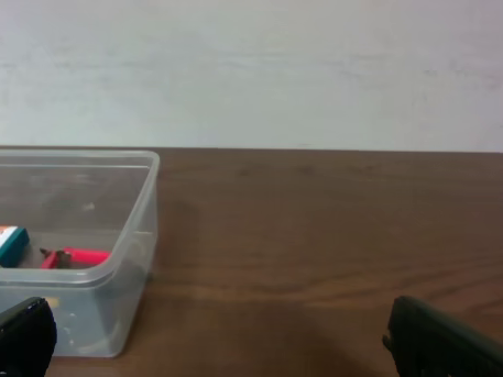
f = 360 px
I want to know the distance between the gripper fingertips and the container at (72,193).
A. 352 millimeters
B. 91 millimeters
C. 691 millimeters
D. 179 millimeters

A

